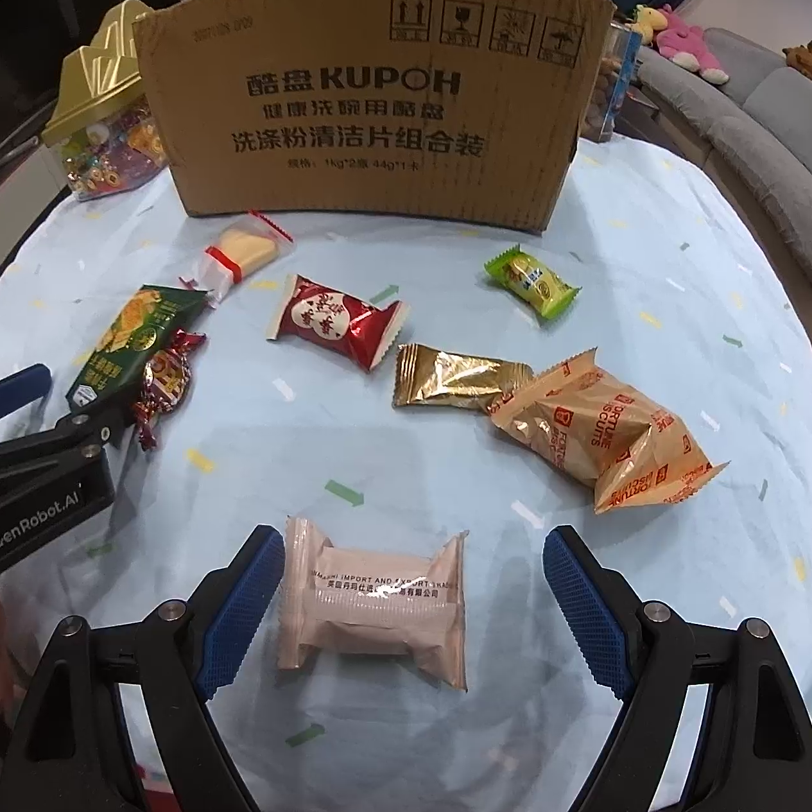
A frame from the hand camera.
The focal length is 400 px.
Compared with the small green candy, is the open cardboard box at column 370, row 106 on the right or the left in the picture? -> Left
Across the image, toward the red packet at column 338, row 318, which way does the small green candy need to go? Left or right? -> Left
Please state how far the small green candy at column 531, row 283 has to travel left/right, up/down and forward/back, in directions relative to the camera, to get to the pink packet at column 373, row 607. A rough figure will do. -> 7 cm left, then 12 cm down, then 8 cm back
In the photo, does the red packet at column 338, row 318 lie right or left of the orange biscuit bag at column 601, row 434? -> Left
